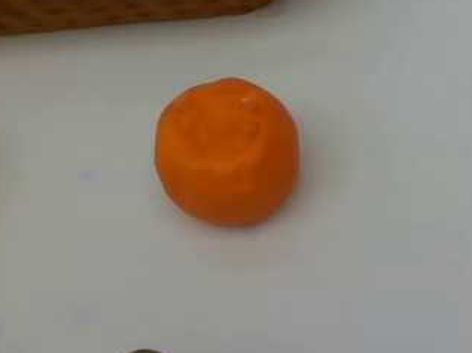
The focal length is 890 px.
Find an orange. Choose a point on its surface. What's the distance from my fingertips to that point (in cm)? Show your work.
Where the fingertips would meet: at (299, 310), depth: about 12.0 cm
Orange: at (227, 134), depth: about 42.1 cm
Forward = object depth - fingertip depth = 42.1 - 12.0 = 30.1 cm
Right of the fingertips: about -2.2 cm
Down from the fingertips: about -0.5 cm
Straight-line distance = sqrt(forward^2 + right^2 + down^2) = sqrt(30.1^2 + (-2.2)^2 + (-0.5)^2) = 30.2 cm
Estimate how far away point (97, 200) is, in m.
0.47
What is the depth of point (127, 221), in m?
0.46
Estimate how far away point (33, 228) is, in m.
0.47
